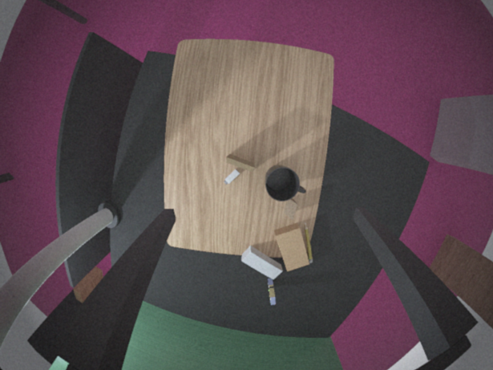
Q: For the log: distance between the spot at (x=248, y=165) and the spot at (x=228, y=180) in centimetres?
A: 10
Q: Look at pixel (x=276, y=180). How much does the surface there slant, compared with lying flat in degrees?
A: 0
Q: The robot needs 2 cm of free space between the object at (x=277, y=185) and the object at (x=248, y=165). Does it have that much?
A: yep
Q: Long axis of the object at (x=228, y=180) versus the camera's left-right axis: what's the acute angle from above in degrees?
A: 43
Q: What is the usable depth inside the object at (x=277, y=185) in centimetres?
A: 7
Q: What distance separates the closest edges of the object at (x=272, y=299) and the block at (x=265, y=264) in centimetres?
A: 2
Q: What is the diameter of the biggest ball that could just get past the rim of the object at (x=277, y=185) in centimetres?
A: 7
